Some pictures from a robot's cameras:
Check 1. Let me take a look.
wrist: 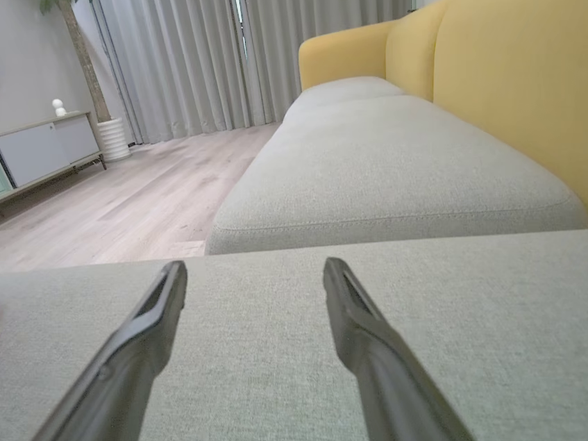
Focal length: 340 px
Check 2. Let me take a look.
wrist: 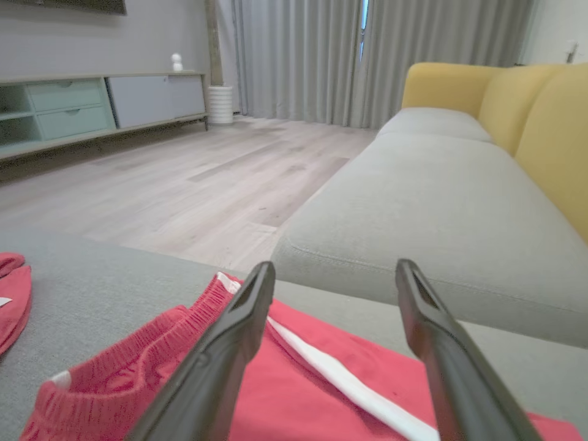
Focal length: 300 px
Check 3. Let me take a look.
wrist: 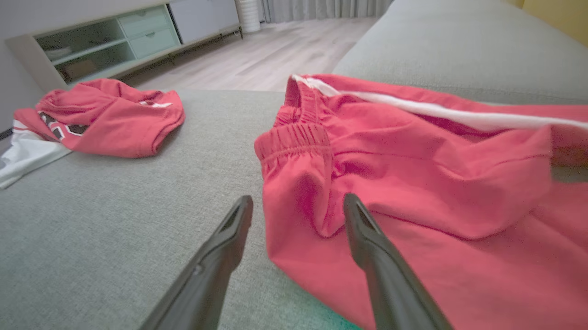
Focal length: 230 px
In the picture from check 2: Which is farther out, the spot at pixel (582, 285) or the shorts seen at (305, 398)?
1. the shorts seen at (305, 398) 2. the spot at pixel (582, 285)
2.
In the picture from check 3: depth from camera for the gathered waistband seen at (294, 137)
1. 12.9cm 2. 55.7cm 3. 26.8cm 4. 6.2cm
1.
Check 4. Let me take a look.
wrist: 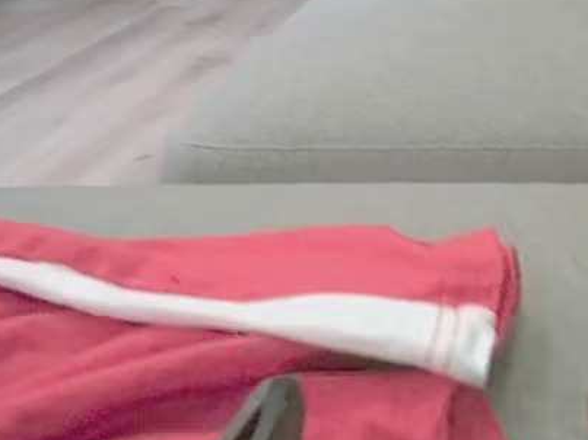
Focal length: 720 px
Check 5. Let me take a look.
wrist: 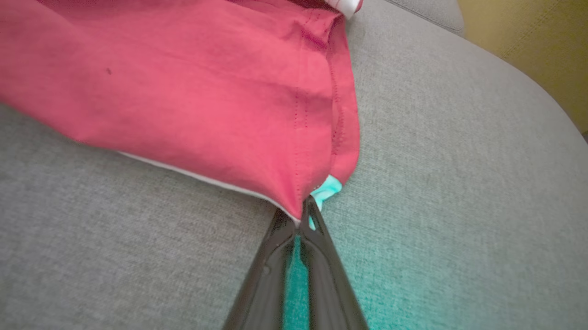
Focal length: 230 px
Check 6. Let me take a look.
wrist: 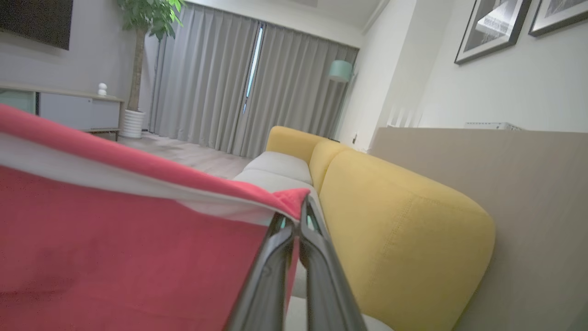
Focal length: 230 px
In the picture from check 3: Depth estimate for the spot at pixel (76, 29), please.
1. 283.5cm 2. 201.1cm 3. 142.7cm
3.
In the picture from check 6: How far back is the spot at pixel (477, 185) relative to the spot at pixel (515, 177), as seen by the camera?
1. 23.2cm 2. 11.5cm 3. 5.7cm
2.
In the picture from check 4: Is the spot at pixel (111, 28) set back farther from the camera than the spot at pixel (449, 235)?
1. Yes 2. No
1.
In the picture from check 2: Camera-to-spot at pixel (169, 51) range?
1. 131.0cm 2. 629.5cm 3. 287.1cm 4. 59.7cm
3.
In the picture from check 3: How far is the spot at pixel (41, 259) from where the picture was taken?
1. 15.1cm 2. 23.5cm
1.
